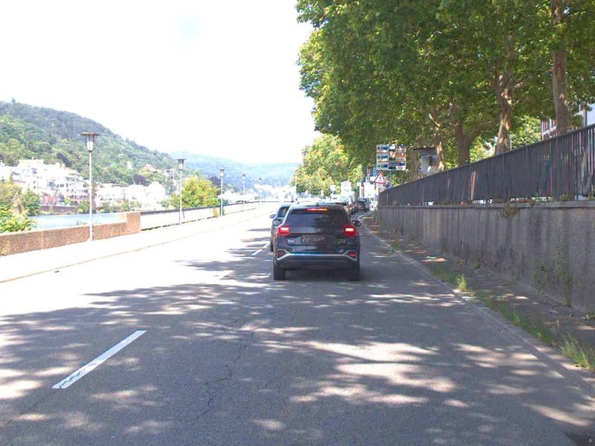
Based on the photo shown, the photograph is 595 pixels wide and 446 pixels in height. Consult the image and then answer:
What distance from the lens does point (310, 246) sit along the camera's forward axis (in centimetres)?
1627

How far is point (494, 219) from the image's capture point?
17.3 meters

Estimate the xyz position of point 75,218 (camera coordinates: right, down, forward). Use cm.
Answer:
(-1007, -19, 3821)

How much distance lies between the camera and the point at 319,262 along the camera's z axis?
16.2 metres

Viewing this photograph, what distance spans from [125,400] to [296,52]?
51.7m

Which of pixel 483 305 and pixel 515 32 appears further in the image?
pixel 515 32

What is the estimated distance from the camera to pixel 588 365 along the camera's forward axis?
7.37m

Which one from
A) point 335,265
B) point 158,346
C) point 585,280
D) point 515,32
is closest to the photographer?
point 158,346

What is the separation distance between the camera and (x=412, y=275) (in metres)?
18.3

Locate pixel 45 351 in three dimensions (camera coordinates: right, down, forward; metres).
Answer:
(-2.61, 1.28, 8.77)

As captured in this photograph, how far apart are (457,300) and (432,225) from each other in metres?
14.3

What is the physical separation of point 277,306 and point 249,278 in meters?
4.39

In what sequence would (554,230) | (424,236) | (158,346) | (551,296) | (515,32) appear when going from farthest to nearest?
(424,236) > (515,32) > (554,230) > (551,296) > (158,346)

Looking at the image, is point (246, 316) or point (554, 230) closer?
point (246, 316)

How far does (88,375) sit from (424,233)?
22970 mm

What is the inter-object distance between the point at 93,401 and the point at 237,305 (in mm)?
5901

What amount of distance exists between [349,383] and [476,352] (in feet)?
6.93

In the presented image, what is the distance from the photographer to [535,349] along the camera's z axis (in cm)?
872

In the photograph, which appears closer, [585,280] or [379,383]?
[379,383]

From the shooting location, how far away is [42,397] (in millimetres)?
6761

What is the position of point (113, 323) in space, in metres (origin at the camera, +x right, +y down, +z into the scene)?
(-2.36, 1.23, 10.78)

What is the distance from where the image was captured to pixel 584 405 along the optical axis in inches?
252

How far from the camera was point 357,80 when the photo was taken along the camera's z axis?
39.9 metres
